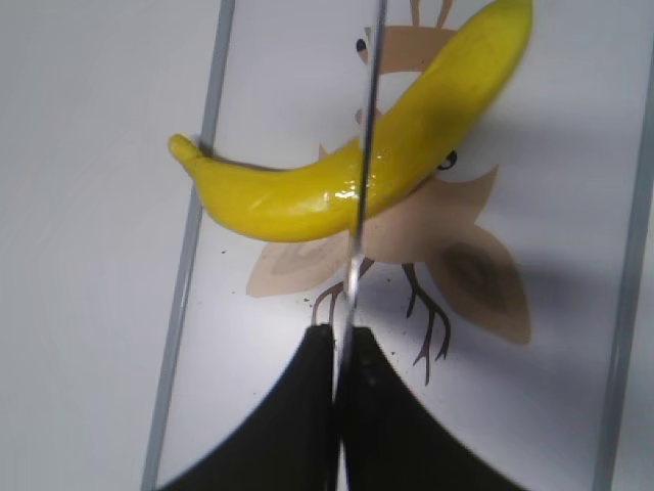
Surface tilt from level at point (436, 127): 22 degrees
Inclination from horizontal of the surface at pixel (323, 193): 8 degrees
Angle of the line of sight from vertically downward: 10 degrees
